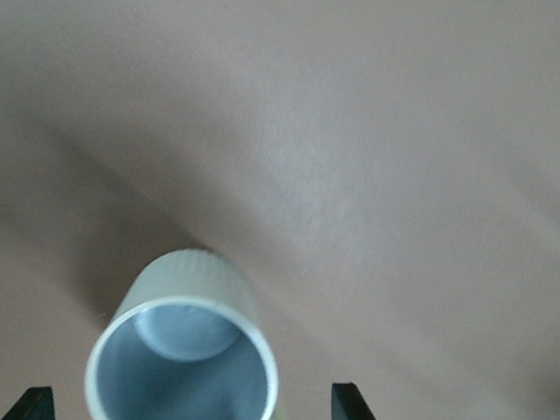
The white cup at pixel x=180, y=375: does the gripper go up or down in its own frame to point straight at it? Down.
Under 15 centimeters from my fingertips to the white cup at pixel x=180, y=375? Yes.
